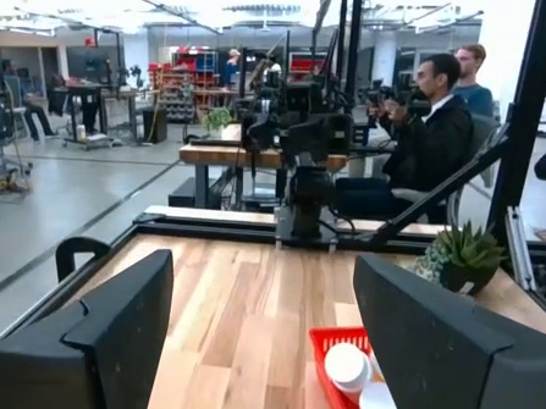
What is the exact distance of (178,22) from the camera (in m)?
4.978

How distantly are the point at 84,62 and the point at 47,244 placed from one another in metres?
3.223

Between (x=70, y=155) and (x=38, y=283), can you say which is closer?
(x=38, y=283)

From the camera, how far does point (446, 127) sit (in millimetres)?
1968

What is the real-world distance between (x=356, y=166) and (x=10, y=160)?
3938 millimetres

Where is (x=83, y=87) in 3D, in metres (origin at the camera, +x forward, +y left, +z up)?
(4.914, 2.463, 1.528)

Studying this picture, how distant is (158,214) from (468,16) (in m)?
5.039

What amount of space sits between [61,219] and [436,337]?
3.498m

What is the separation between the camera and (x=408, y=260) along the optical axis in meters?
0.789

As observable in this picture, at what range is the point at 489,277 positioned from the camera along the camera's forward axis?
25.87 inches

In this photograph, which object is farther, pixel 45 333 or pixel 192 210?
pixel 192 210

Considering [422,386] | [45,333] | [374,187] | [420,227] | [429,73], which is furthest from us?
[374,187]

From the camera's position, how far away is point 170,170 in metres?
4.705

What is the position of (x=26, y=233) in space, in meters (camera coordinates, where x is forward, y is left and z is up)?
(2.800, 1.858, -0.221)

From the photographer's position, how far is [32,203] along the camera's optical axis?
3436 millimetres

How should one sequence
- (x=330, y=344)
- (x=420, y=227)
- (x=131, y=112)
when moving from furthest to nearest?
(x=131, y=112) → (x=420, y=227) → (x=330, y=344)

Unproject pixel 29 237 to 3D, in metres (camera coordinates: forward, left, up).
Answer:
(2.735, 1.786, -0.243)

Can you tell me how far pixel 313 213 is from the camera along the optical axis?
2.669 feet

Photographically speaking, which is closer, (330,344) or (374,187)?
(330,344)

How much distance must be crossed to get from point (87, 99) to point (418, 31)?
167.96 inches

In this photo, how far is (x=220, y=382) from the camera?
45.1cm

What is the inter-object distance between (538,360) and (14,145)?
5428 millimetres

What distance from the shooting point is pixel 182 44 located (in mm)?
5097
